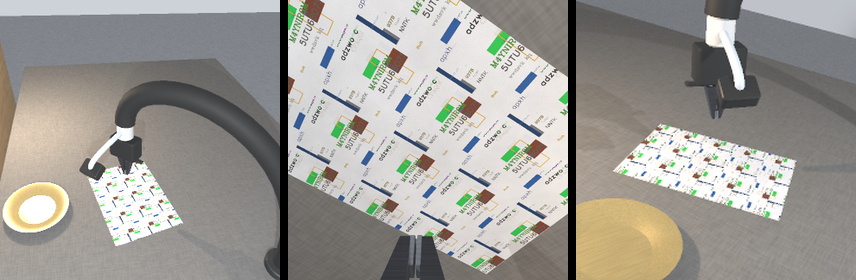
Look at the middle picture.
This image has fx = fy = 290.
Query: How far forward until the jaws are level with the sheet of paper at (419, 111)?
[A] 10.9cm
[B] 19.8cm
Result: A
